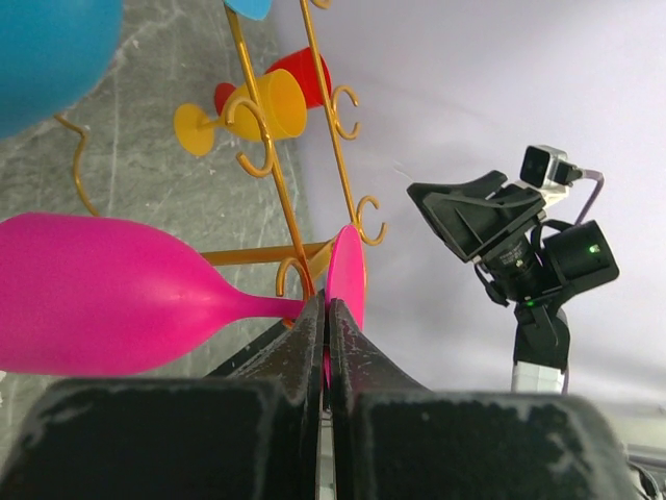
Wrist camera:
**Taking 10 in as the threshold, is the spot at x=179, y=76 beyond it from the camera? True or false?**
True

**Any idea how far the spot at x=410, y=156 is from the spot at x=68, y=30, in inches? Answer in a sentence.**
A straight line from the spot at x=410, y=156 to the spot at x=68, y=30 would be 26.3 in long.

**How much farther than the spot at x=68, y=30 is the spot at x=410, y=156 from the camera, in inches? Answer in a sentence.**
With the spot at x=68, y=30 set to zero depth, the spot at x=410, y=156 sits at 23.9 in.

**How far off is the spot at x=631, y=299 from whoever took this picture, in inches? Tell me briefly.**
The spot at x=631, y=299 is at a depth of 27.6 in.

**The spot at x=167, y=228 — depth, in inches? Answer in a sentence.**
From the look of it, the spot at x=167, y=228 is 21.1 in from the camera.

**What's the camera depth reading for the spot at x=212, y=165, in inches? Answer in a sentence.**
The spot at x=212, y=165 appears at a camera distance of 24.3 in.

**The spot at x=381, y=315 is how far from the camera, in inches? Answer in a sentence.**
Looking through the camera, the spot at x=381, y=315 is about 35.9 in away.

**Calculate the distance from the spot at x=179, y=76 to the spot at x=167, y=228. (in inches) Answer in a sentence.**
The distance separating the spot at x=179, y=76 and the spot at x=167, y=228 is roughly 8.6 in.

